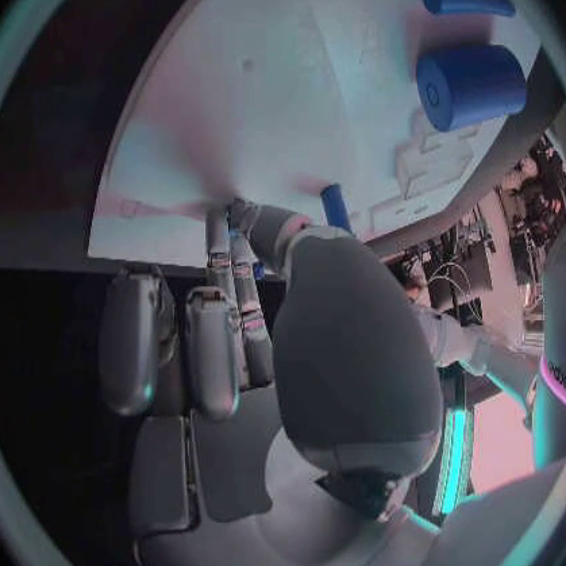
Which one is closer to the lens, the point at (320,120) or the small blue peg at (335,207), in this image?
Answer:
point at (320,120)
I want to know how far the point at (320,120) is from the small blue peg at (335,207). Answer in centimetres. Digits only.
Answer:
5.0
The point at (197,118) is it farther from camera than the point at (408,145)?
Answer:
No.
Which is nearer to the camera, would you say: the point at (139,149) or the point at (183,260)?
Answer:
point at (139,149)
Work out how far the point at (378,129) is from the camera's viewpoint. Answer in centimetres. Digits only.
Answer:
9.1
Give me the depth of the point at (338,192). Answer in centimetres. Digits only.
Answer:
12.3
